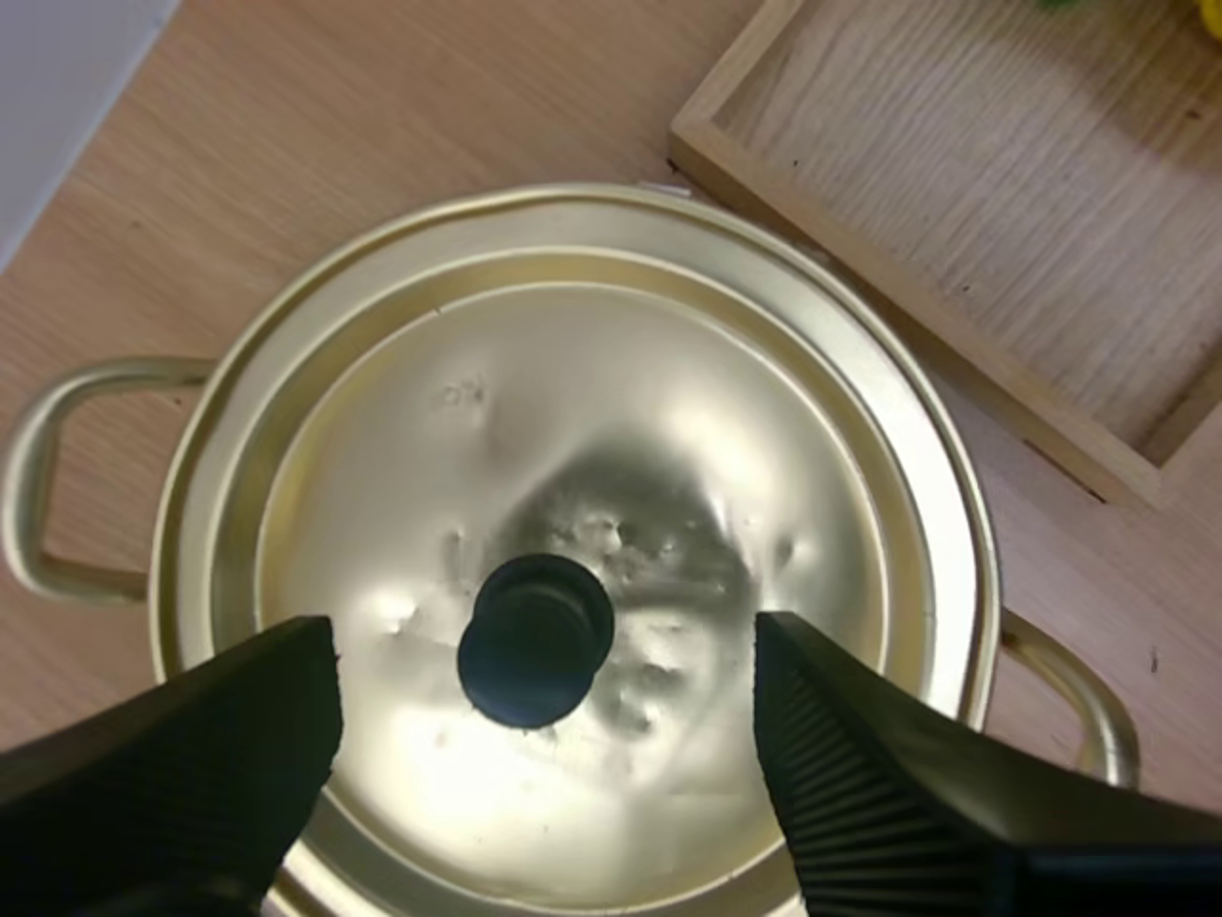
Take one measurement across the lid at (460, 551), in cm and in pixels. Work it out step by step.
Real size: about 16.5 cm
Edge pixels: (159, 551), (991, 551)
Size in pixels = 991 - 159 = 832 px
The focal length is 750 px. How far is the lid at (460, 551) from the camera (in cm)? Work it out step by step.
Distance = focal length * real size / size in pixels = 750 * 16.5 / 832 = 14.9 cm
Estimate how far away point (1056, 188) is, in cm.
19.7
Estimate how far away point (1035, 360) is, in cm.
20.0
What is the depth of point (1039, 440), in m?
0.20
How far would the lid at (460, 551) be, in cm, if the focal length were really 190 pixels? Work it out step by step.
Distance = focal length * real size / size in pixels = 190 * 16.5 / 832 = 3.8 cm
